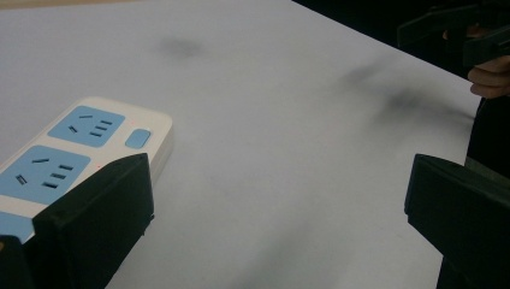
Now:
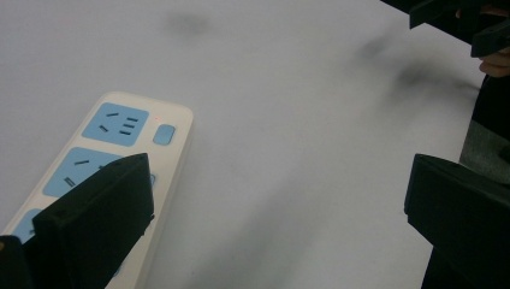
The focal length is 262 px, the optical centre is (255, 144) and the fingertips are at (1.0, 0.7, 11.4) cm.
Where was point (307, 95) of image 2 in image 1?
[294, 114]
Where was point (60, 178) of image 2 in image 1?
[11, 176]
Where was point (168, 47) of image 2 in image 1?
[158, 65]
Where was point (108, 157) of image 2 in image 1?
[72, 156]
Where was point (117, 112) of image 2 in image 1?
[91, 115]
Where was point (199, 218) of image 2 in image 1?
[169, 232]
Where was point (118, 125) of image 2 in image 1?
[89, 127]
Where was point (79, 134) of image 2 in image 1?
[45, 133]
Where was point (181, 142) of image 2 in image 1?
[155, 146]
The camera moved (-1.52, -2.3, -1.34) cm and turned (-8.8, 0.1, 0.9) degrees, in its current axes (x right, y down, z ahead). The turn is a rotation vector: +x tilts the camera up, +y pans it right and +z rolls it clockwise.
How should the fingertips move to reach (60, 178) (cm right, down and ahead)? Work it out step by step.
Same point in image 1: (11, 176)
Lens distortion: small
With the camera's turn undone = (11, 176) rotated by (8.8, -0.1, -0.9) degrees = (12, 139)
Disparity in x = 12 - 60 = -48 px
Pixels from centre = 12 - 255 = -243 px
Depth = (focal length × move right - pixels from centre × move ahead) / disparity = (262 × (-1.52) - (-243) × (-1.34)) / (-48) = (-398.24 - 325.62) / (-48) = -723.86 / (-48) = 15.1 cm
Right of the camera = (x - centre x) × depth / focal length = (60 - 255) × 15.1 / 262 = -11.2 cm
Down from the camera = (y - centre y) × depth / focal length = (178 - 144) × 15.1 / 262 = 2.0 cm
Offset = (right, down, depth) - fingertips = (-11.2, 2.0, 15.1) - (1.0, 0.7, 11.4) = (-12.2, 1.3, 3.7) cm
Is that point where the fingertips would close? no
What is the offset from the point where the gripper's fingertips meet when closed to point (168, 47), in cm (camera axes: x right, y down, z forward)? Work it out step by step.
Same point in image 1: (158, 65)
Lens distortion: small
With the camera's turn undone = (158, 65) rotated by (8.8, -0.1, -0.9) degrees = (150, 20)
Disparity in y = 20 - 47 = -27 px
Pixels from centre = 20 - 144 = -124 px
Depth = (focal length × move down - pixels from centre × move ahead) / disparity = (262 × (-2.3) - (-124) × (-1.34)) / (-27) = (-602.6 - 166.16) / (-27) = -768.76 / (-27) = 28.5 cm
Right of the camera = (x - centre x) × depth / focal length = (168 - 255) × 28.5 / 262 = -9.5 cm
Down from the camera = (y - centre y) × depth / focal length = (47 - 144) × 28.5 / 262 = -10.6 cm
Offset = (right, down, depth) - fingertips = (-9.5, -10.6, 28.5) - (1.0, 0.7, 11.4) = (-10.5, -11.3, 17.1) cm
Is that point where the fingertips would close? no
